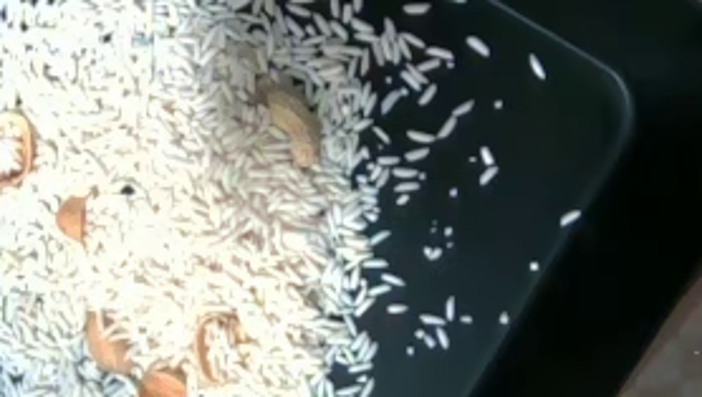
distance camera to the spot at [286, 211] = 8in.
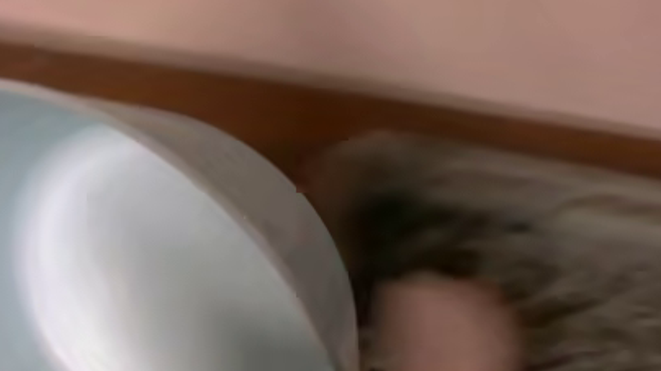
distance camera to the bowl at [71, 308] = 6in.
